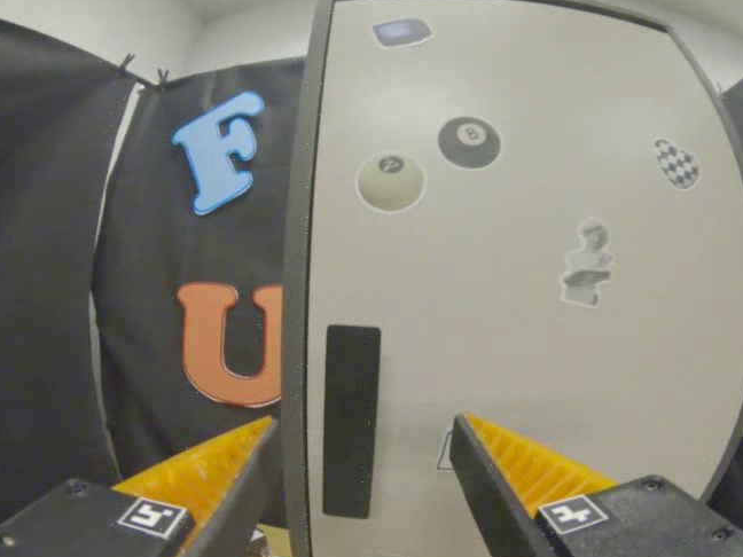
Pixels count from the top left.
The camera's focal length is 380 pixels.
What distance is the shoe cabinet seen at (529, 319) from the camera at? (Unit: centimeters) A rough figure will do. 21cm
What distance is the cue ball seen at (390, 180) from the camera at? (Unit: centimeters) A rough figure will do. 24cm
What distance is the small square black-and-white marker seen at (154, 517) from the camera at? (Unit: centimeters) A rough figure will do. 6cm
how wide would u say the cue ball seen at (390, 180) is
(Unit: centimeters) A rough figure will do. 4cm
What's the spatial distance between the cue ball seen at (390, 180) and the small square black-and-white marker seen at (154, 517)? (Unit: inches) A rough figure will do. 9in
